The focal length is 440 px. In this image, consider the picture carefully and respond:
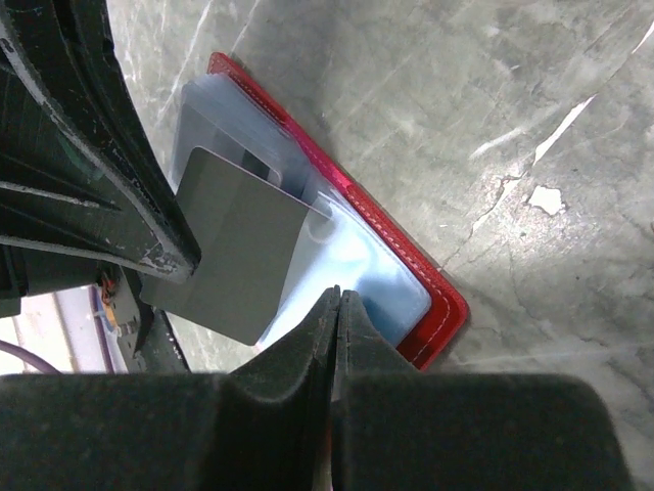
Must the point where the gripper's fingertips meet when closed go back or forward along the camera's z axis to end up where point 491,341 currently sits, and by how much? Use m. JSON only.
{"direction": "back", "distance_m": 0.032}

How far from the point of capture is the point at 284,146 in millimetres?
165

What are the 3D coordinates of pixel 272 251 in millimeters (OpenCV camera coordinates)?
(-21, 2, 173)

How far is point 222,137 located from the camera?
0.172m

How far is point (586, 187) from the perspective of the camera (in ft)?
0.303

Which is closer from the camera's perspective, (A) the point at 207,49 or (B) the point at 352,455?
(B) the point at 352,455

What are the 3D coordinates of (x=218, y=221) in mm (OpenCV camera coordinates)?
(-41, -9, 171)

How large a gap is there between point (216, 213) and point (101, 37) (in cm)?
6.6

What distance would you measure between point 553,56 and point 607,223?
0.038 m

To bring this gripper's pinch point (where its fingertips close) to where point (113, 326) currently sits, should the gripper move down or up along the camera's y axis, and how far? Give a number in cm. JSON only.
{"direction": "down", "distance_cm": 5.6}

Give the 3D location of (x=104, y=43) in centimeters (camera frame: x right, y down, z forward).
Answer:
(-7.1, -6.4, 14.5)

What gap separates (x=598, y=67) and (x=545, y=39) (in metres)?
0.014

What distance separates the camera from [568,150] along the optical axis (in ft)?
0.309

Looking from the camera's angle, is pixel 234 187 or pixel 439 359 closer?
pixel 439 359

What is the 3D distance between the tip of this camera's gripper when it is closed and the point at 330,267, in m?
0.014

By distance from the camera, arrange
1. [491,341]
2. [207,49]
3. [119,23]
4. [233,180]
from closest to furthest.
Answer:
[491,341]
[233,180]
[207,49]
[119,23]

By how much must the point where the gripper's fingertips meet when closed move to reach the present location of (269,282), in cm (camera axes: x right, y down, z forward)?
(-2.8, -0.3, 3.1)

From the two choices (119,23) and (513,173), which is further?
(119,23)

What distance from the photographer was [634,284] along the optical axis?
0.288ft

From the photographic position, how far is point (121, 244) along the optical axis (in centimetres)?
16.6

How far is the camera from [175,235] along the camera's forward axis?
164mm

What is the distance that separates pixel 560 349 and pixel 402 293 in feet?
0.155

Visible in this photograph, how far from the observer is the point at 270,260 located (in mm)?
175

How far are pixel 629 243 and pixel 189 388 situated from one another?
9.2 cm

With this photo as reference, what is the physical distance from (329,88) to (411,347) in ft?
0.296

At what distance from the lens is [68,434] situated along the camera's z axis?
0.105 ft

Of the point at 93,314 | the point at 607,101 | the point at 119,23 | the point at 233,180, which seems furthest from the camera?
the point at 93,314
